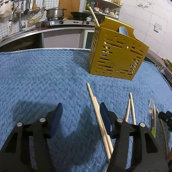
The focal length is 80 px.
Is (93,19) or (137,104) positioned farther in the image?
(93,19)

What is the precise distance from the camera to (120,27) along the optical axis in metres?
0.183

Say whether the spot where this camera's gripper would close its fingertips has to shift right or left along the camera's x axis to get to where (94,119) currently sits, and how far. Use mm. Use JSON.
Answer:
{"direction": "right", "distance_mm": 24}

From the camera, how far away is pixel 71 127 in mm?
125

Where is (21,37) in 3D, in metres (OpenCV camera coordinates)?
(-0.633, -0.481, 0.515)

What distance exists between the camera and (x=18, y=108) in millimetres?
119

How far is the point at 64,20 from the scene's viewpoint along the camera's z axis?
2.399 feet

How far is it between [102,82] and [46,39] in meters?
0.892

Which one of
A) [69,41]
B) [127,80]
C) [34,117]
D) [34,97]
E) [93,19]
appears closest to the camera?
[34,117]

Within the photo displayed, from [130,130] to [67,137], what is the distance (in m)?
0.096

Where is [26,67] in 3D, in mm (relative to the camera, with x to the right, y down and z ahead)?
(-183, -55, 200)

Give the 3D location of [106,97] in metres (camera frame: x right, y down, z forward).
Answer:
(0.048, 0.026, 0.183)

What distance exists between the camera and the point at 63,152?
9.2 centimetres

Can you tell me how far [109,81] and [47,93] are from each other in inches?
6.39

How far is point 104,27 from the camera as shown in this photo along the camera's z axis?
190 millimetres

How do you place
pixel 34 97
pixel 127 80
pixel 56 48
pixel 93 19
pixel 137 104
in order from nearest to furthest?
1. pixel 34 97
2. pixel 137 104
3. pixel 127 80
4. pixel 56 48
5. pixel 93 19

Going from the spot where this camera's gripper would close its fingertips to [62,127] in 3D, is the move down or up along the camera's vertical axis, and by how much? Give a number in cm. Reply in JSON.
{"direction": "down", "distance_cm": 3.9}

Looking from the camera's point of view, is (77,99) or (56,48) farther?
(56,48)

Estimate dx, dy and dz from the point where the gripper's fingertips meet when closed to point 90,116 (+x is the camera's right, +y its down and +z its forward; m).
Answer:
(0.016, 0.024, 0.015)

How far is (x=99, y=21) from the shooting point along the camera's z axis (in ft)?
4.519

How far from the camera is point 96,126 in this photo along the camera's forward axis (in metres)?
0.135

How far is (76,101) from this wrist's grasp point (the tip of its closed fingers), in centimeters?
3.3

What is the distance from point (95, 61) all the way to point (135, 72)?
0.140 metres

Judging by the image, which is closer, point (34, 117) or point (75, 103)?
point (34, 117)

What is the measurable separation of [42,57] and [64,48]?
10.4 cm

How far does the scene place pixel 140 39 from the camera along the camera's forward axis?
109.6 centimetres

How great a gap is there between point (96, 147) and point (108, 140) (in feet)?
0.078
